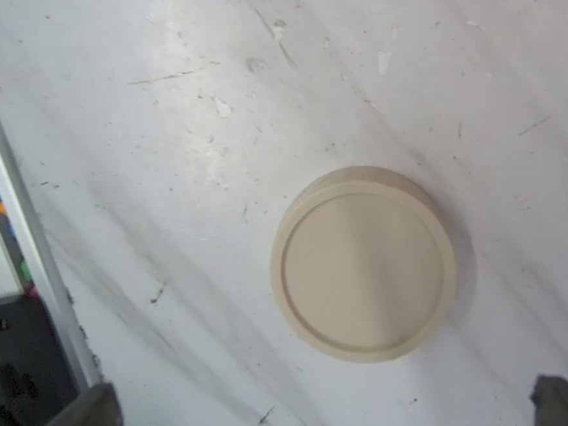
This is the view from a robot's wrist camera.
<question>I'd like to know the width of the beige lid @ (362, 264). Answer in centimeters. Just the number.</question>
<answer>7.8</answer>
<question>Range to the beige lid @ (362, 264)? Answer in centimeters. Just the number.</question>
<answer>19.0</answer>
